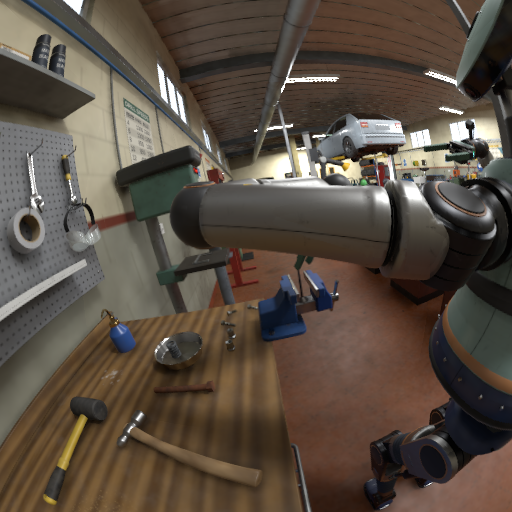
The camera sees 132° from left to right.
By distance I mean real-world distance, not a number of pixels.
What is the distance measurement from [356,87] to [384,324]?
6.695 meters

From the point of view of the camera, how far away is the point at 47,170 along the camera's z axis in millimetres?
472

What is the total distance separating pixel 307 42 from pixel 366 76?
8.480ft

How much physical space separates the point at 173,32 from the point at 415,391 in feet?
15.462

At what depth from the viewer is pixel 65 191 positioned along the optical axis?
0.571 meters

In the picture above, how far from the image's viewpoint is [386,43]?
2331 millimetres

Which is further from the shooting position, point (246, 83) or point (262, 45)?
point (246, 83)

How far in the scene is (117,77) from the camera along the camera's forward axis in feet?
3.280

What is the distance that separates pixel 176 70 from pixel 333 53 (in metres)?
3.042

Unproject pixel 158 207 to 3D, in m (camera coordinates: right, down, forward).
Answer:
(-0.527, -0.262, 1.102)

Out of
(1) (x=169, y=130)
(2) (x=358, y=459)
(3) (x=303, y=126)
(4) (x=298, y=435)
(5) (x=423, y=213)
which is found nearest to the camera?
(5) (x=423, y=213)

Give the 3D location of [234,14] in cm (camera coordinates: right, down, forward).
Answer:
(-30.1, -337.7, 176.3)

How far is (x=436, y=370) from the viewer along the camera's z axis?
24.0 cm

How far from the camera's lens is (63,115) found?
55.3cm

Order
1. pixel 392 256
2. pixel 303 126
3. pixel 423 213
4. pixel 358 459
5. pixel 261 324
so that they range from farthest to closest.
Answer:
1. pixel 303 126
2. pixel 358 459
3. pixel 261 324
4. pixel 392 256
5. pixel 423 213

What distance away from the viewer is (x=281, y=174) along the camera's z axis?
15.708m

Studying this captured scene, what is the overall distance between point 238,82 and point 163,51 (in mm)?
2507

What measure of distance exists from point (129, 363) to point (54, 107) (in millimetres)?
1004

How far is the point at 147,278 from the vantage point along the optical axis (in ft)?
4.213

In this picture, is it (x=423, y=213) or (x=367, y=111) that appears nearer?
(x=423, y=213)

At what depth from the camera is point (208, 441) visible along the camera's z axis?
0.311 m

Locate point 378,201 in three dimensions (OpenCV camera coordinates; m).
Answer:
(0.106, -0.047, 0.168)

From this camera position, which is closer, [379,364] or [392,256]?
[392,256]
